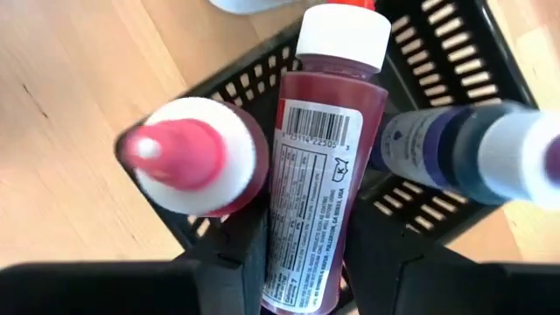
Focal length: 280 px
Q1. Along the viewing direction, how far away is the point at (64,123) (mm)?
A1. 153 mm.

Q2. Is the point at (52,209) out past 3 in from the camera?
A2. Yes.

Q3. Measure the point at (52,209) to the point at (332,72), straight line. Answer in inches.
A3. 6.7 in.

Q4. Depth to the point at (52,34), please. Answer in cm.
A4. 14.8 cm.

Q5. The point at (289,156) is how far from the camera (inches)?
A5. 3.3 in.

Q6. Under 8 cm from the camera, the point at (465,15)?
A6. No.

